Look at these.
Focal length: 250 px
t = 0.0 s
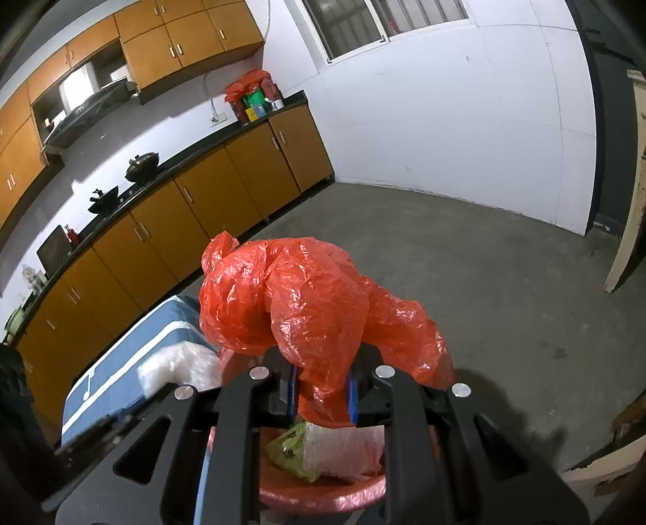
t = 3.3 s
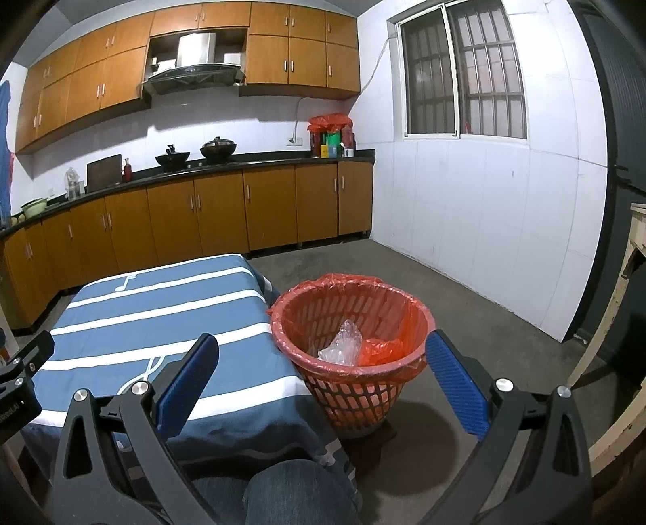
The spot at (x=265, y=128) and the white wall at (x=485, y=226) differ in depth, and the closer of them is the white wall at (x=485, y=226).
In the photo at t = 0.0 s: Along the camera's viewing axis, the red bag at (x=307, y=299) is 8.1 cm out.
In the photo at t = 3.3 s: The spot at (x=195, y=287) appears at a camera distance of 50.9 cm.
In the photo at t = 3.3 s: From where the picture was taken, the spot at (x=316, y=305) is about 50.8 cm away.
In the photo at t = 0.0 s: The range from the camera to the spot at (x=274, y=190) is 178.2 cm.
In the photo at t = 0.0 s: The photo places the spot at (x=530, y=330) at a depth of 55.5 cm.
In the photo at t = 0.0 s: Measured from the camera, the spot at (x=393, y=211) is 138.1 cm away.
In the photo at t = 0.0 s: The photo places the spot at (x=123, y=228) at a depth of 121.8 cm.
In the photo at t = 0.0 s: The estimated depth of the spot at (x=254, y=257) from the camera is 11.1 cm.
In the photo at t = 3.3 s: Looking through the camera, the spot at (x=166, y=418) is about 5.7 cm away.
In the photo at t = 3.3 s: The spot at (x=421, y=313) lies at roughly 41.8 cm from the camera.
